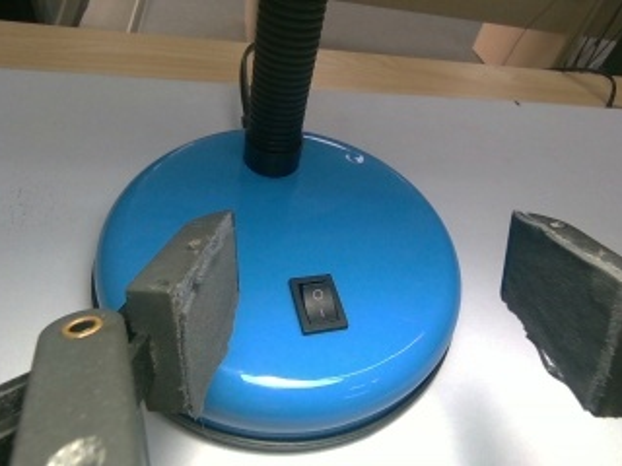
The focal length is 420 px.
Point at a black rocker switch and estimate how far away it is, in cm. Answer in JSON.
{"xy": [317, 305], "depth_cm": 13.8}
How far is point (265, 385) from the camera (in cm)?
12.2
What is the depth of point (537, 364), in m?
0.171
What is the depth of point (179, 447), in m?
0.127
